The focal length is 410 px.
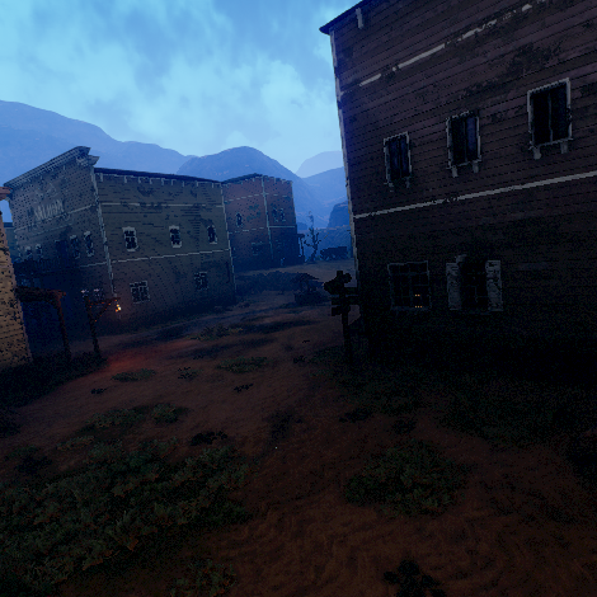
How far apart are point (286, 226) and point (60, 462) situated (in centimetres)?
4633

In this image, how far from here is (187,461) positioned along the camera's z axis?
865 centimetres

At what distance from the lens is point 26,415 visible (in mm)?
13164

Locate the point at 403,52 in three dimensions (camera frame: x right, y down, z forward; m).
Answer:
(2.99, -7.03, 11.70)

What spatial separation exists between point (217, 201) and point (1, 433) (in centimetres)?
2797

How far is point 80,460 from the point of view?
31.3 ft

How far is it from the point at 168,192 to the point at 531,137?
92.0 ft

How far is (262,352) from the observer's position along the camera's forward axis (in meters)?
17.6

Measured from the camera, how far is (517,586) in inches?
184

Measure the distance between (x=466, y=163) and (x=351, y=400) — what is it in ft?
23.1

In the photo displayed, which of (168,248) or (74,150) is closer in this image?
(74,150)

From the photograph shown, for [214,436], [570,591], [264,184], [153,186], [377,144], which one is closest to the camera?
[570,591]

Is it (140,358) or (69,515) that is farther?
(140,358)

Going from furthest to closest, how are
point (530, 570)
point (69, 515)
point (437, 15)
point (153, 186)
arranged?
1. point (153, 186)
2. point (437, 15)
3. point (69, 515)
4. point (530, 570)

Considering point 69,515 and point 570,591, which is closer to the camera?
point 570,591

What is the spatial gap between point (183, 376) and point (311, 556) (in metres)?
10.9

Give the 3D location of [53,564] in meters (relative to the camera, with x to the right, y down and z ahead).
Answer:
(-3.65, 3.97, 6.00)

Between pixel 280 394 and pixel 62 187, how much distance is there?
26897mm

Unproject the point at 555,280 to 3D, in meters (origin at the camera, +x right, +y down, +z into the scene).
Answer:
(6.29, -0.45, 10.00)

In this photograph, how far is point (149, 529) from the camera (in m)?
6.43

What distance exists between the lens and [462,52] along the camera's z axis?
34.7 ft

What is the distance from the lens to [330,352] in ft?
52.1

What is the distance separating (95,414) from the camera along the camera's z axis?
12247 mm
